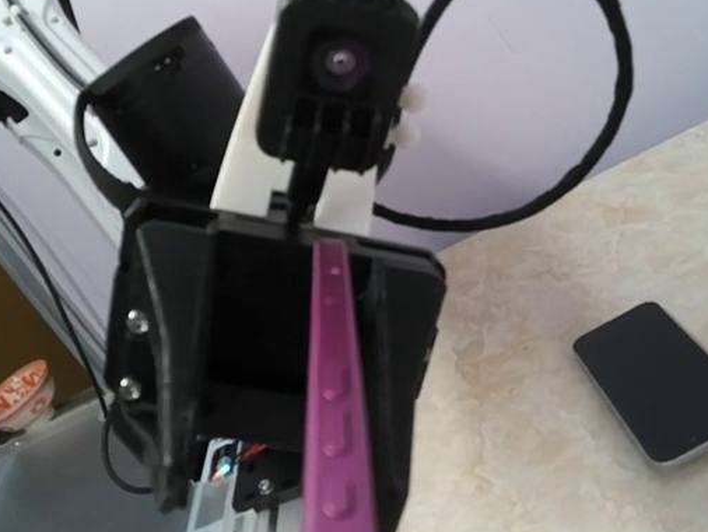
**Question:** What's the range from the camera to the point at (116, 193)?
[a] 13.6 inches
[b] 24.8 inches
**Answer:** a

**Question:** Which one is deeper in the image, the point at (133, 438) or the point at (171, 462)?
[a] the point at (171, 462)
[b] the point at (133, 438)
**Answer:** b

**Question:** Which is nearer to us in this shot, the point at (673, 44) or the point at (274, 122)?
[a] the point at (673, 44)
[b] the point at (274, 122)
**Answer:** b

